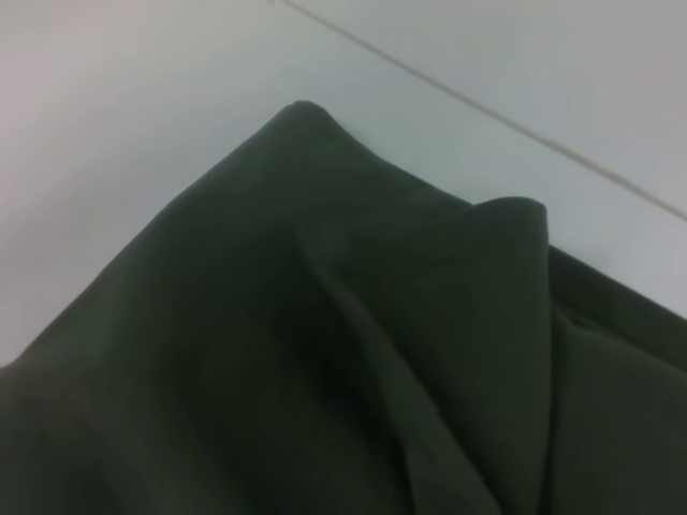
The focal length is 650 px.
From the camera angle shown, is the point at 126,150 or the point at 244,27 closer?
the point at 126,150

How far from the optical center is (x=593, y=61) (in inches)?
14.26

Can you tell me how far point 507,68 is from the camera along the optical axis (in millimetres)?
360

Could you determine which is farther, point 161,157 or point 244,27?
point 244,27

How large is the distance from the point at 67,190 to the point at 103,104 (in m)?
0.059

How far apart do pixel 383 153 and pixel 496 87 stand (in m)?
0.078

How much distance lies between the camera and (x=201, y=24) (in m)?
0.382

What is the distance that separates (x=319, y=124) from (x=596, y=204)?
13.7 cm

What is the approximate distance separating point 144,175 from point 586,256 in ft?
0.690

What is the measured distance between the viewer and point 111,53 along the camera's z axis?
36.8 centimetres

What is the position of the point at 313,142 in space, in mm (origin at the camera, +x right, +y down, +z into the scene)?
(-17, -57, 314)

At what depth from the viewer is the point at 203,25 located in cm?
38.2

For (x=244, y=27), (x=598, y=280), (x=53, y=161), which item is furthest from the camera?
(x=244, y=27)

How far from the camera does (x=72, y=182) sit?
0.316m

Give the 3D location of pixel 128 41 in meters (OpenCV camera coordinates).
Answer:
(-0.126, -0.125, 0.374)

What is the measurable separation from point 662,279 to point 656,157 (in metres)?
0.073

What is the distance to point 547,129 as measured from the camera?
33.4 centimetres

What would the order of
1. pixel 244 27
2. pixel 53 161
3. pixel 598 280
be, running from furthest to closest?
pixel 244 27, pixel 53 161, pixel 598 280

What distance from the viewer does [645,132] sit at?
331 millimetres

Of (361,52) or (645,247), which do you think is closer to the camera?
(645,247)

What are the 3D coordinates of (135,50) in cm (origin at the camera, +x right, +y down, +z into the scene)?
(-12.1, -11.8, 36.9)

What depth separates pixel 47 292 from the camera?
281 mm

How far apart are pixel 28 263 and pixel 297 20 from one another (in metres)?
0.204
